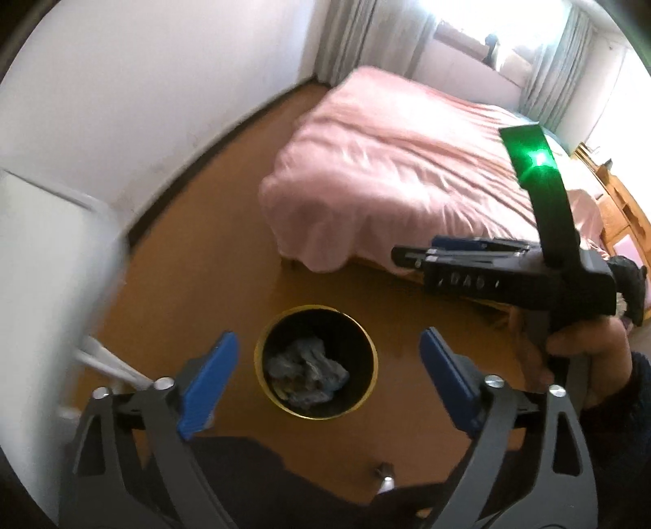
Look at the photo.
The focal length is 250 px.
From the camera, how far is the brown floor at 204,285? 76.1 centimetres
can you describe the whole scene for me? it's a bedroom with a brown floor, white walls and a bed with a pink cover near a bright window with grey curtains. a round dark bin with a gold rim sits on the floor, between the open blue-tipped jaws in view. on the right, a hand is holding another black device with a green light on it.
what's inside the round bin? some crumpled plastic
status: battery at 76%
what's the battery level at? the battery is at 76%.
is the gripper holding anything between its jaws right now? no, it's not holding anything
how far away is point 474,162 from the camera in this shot 84.2 centimetres
